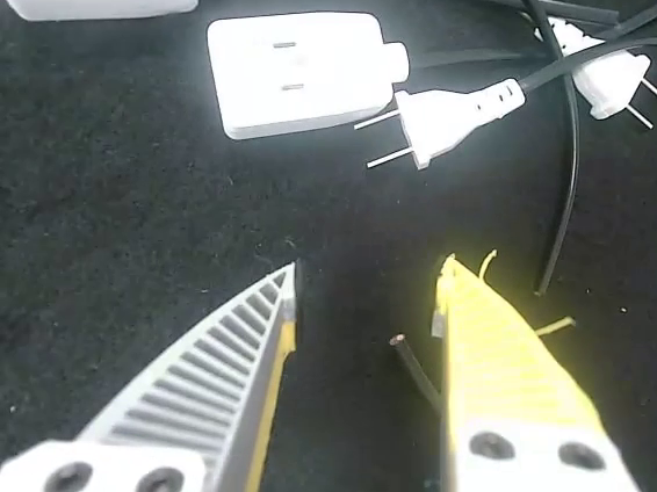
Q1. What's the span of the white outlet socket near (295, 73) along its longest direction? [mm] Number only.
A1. 56

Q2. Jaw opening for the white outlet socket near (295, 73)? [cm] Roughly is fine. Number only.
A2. 3

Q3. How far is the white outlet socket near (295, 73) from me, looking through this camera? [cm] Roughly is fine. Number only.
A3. 15

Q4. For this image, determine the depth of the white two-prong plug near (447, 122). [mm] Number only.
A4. 160

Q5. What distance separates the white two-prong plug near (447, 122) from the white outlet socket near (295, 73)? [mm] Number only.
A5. 48

